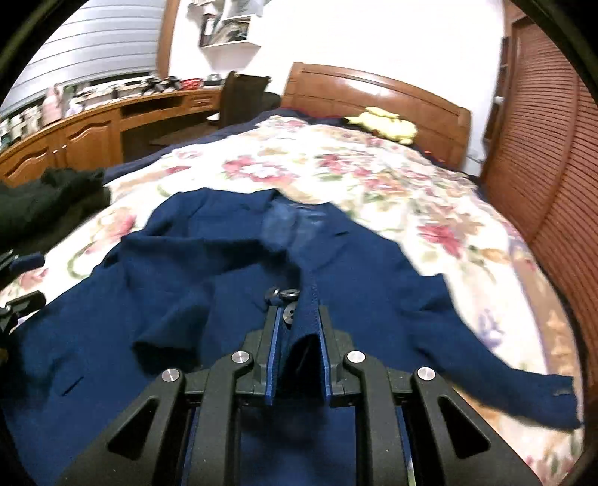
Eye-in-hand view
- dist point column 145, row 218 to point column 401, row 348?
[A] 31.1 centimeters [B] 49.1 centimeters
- [B]
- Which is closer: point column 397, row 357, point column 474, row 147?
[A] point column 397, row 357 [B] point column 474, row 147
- [A]
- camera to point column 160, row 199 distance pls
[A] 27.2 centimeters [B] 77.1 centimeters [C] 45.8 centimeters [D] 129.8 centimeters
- [C]
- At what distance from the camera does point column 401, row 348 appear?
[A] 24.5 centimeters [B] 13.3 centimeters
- [A]
